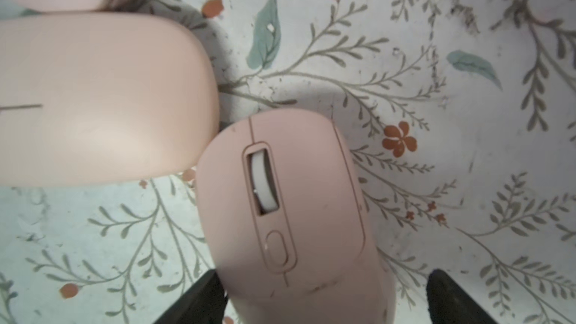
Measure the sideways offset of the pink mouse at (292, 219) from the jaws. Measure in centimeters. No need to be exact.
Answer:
left by 1 cm
